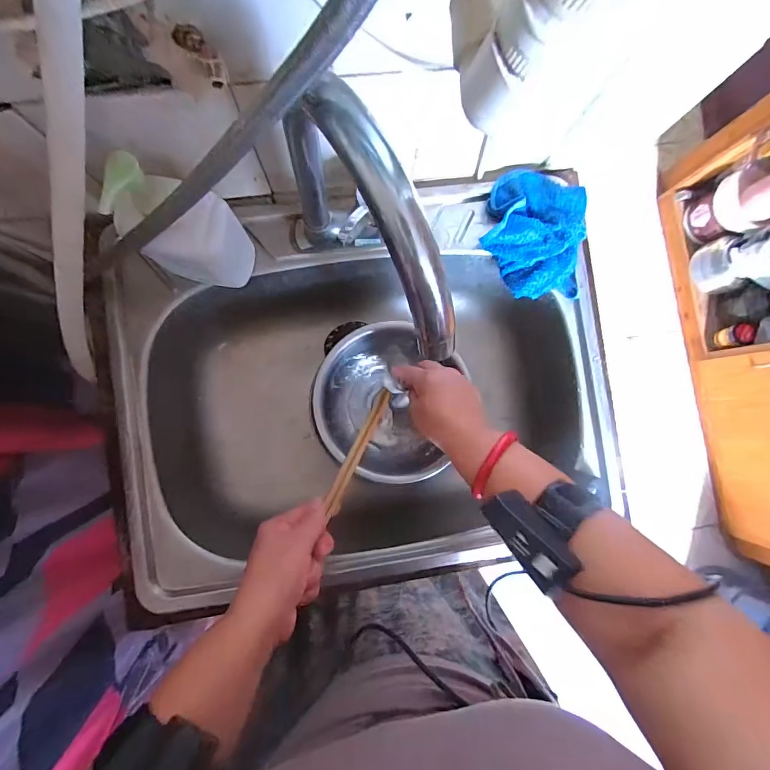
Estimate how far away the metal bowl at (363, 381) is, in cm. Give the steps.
Opposite edges: (381, 321), (381, 484)
Actual size: about 19.7 cm
Size in the image = 484 - 321 = 163 px
Focal length: about 410 px
Depth = focal length * actual size / size in the image = 410 * 19.7 / 163 = 49.6 cm
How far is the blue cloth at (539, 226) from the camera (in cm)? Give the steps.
Opposite edges: (533, 170), (533, 299)
Actual size: about 14.0 cm
Size in the image = 299 - 170 = 129 px
Depth = focal length * actual size / size in the image = 410 * 14.0 / 129 = 44.5 cm
